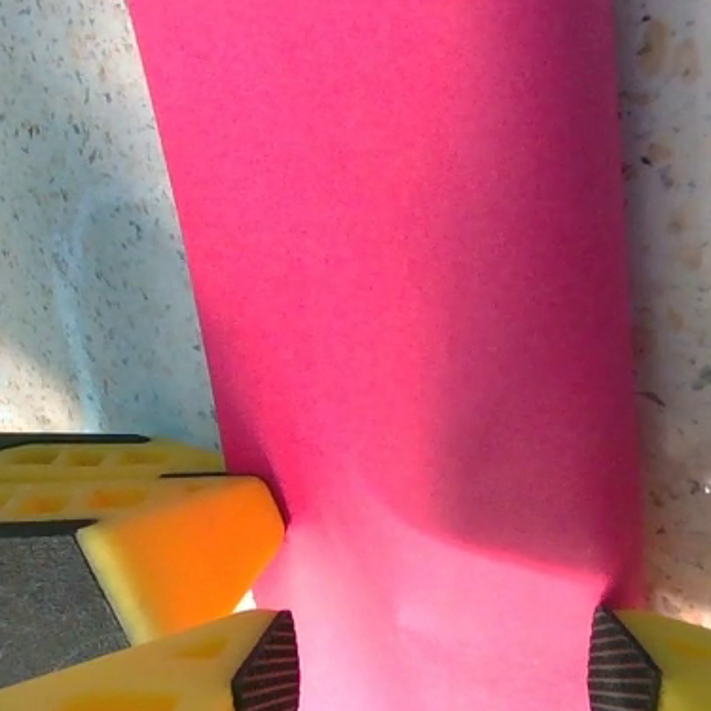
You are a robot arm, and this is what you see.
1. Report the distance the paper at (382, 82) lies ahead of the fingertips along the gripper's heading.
4.0 cm
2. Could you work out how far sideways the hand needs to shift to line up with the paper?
Left 0.9 cm
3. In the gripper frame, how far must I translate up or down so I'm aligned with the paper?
Up 6.3 cm
